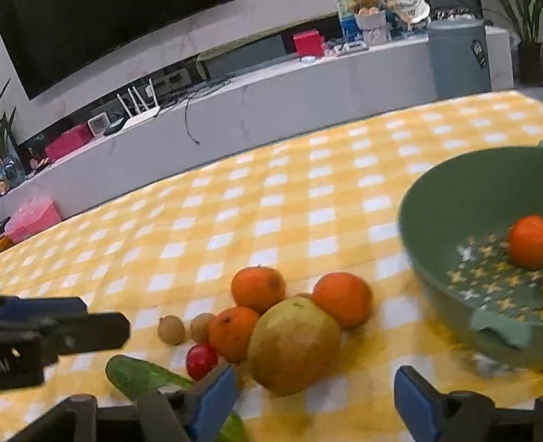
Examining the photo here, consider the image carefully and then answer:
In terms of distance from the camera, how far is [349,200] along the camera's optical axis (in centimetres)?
45.8

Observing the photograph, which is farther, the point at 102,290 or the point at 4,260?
the point at 4,260

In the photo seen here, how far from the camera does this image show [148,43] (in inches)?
73.29

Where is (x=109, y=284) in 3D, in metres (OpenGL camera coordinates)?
(-0.204, -0.073, -0.475)

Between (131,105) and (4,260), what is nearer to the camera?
(4,260)

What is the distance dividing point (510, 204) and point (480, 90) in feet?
4.723

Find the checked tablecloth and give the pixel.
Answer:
(300, 195)

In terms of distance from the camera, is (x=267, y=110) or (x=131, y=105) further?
(x=131, y=105)

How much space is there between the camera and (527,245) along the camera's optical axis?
274 mm

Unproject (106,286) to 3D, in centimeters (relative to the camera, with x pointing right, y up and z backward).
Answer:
(-20.9, -7.6, -47.6)

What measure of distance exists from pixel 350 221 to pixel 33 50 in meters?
2.126

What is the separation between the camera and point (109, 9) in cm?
167.9

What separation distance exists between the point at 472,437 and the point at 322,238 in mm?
351

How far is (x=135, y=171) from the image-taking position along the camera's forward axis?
1961 mm

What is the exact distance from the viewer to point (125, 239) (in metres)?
0.579

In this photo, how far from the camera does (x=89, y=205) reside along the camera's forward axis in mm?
2067

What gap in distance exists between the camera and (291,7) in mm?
1783

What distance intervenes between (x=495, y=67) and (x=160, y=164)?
65.97 inches
